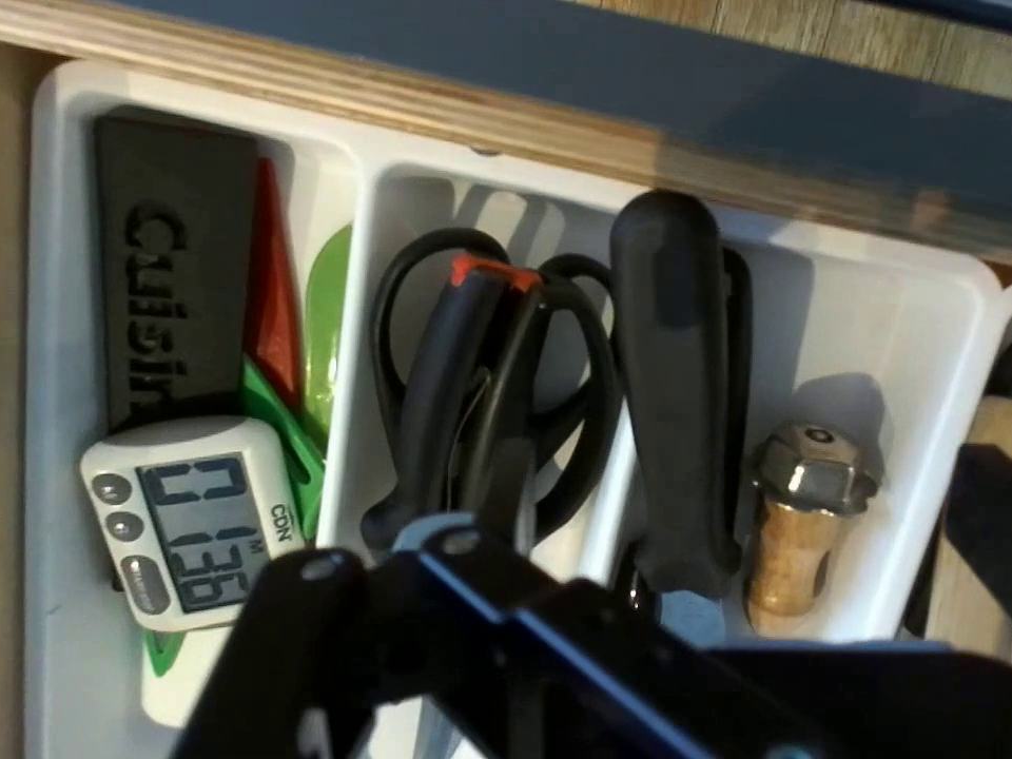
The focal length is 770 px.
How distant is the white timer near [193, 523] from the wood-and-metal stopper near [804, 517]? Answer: 0.210 metres.
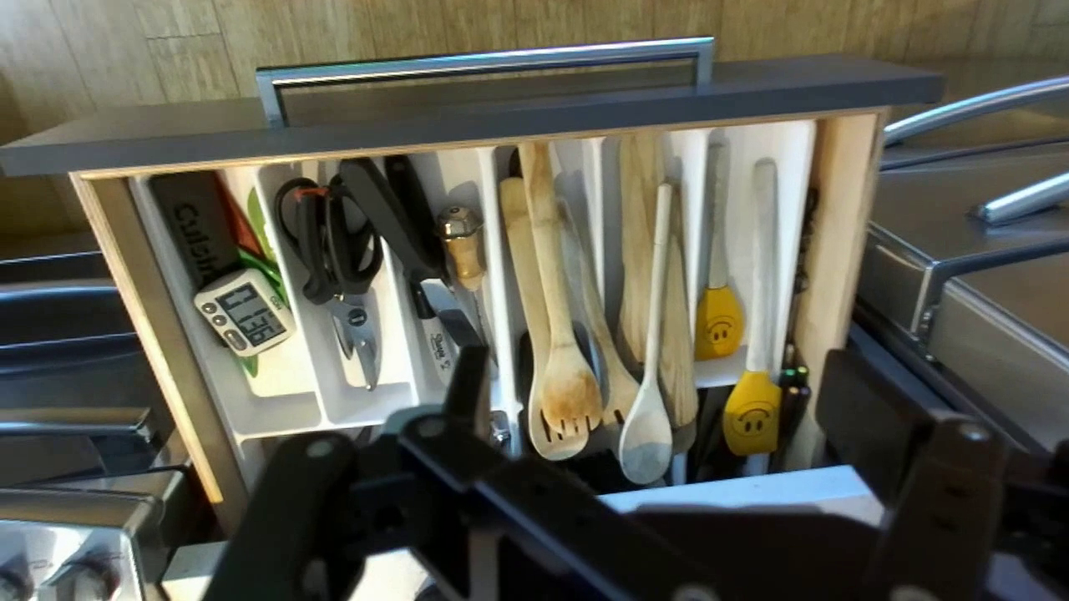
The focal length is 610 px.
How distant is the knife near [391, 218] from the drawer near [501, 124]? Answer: 0.131 metres.
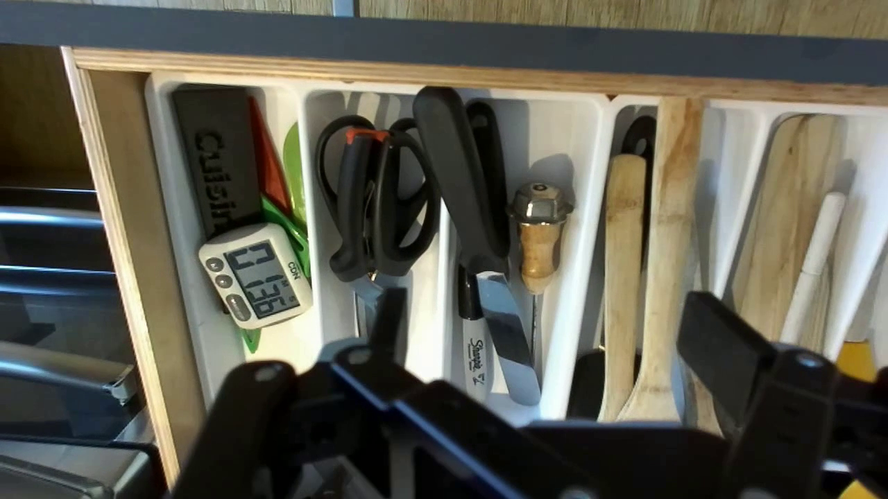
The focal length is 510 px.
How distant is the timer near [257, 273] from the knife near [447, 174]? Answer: 0.171 metres.
